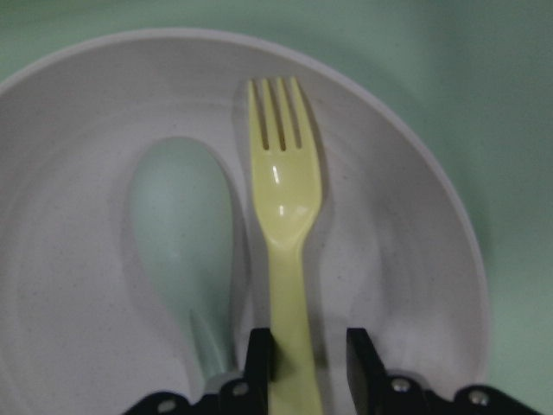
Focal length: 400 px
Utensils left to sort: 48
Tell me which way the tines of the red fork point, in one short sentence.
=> The fork is yellow, not red, and its tines point toward the top of the photo.
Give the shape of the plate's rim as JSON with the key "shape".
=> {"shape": "round"}
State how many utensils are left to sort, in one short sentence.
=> There are 48 utensils left to sort.
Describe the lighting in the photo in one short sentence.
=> The lighting is rather dim, with small bright highlights on the fork.
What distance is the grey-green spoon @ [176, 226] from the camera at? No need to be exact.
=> 5 in
